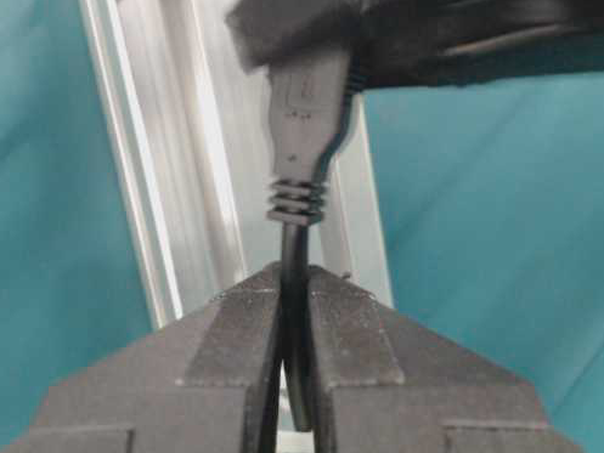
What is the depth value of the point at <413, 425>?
3.0 inches.
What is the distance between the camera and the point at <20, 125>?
7.7 inches.
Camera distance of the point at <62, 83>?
7.8 inches.
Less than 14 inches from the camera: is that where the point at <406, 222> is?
Yes.
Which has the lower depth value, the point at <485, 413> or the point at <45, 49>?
The point at <485, 413>.
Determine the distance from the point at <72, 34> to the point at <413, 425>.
6.1 inches.
